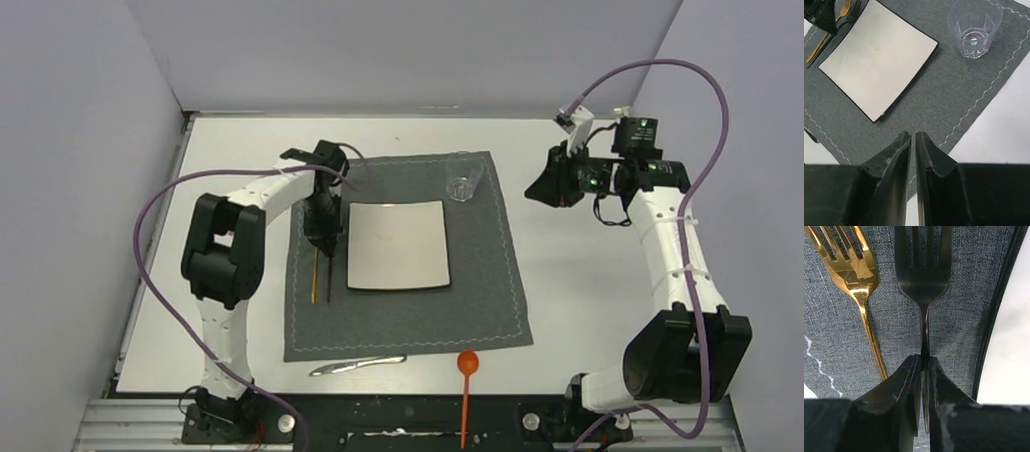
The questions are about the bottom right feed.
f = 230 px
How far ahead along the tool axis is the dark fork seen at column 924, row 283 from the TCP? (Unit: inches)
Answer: 0.3
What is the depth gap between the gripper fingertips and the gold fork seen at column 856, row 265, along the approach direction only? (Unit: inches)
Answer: 0.4
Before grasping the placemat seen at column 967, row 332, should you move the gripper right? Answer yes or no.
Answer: yes
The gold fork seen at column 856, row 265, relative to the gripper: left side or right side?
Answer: left
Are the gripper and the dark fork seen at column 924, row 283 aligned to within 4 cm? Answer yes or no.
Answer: no
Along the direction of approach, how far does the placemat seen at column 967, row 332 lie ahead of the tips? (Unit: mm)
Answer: 11
